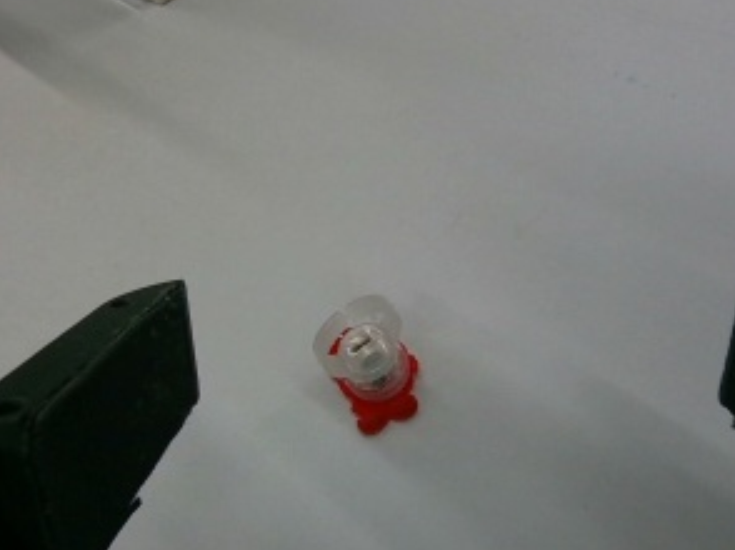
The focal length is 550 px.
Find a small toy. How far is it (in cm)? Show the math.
Position in the image: (366, 356)
Edge pixels: (339, 385), (403, 346)
Size in the image = √((403 - 339)² + (385 - 346)²) = 75 px
True size ≈ 1.8 cm
Depth = focal length · true size / size in the image = 550 · 1.8 / 75 = 13.2 cm
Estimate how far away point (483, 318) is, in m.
0.140
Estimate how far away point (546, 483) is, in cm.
11.6
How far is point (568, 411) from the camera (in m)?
0.124
